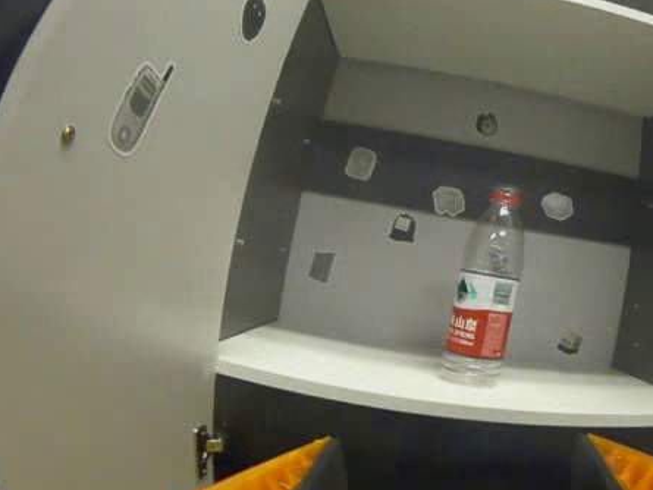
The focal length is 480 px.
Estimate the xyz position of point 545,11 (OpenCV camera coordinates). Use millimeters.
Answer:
(208, -274, 385)

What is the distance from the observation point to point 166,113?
0.253 meters

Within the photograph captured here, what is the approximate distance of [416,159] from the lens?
2.035 feet

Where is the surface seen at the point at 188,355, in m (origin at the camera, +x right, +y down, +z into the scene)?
(-0.110, 0.094, 0.342)

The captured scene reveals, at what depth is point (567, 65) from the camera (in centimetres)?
48.0

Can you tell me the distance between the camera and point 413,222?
625 mm

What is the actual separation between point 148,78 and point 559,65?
0.484 m

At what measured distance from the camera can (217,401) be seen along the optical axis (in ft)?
1.307

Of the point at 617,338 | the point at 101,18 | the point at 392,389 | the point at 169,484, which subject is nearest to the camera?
the point at 101,18

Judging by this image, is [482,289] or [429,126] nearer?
[482,289]

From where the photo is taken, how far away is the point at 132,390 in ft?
0.873

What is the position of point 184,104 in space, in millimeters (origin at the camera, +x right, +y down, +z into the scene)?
(-92, -93, 268)

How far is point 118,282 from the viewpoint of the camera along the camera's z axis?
0.245 meters

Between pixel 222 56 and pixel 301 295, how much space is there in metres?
0.424

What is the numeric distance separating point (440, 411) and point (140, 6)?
0.388 m

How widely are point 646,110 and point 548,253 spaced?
280mm

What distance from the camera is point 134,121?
22.6cm

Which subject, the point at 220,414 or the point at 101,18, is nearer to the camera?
the point at 101,18

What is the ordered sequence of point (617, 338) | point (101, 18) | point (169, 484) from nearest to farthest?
1. point (101, 18)
2. point (169, 484)
3. point (617, 338)

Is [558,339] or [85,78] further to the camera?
[558,339]

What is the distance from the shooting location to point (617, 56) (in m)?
0.419

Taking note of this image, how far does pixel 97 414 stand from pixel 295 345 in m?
0.309

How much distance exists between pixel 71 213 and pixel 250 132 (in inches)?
8.36
